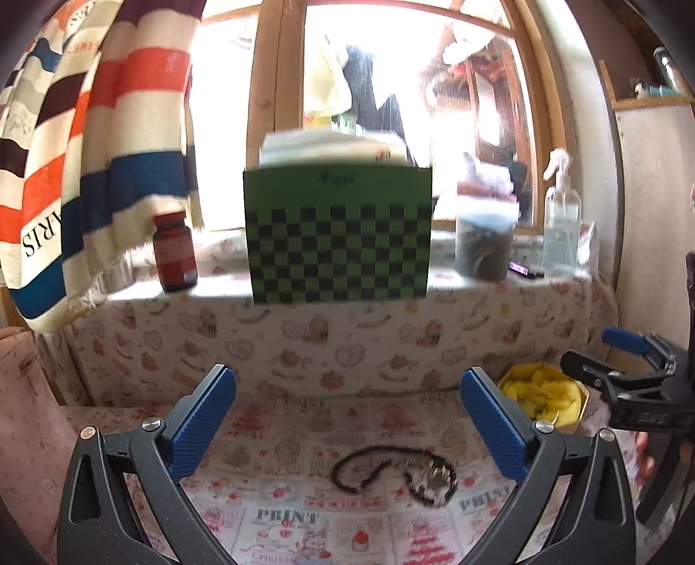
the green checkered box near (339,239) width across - 172mm.
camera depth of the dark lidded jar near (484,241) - 295mm.
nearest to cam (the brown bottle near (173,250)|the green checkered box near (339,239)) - The green checkered box.
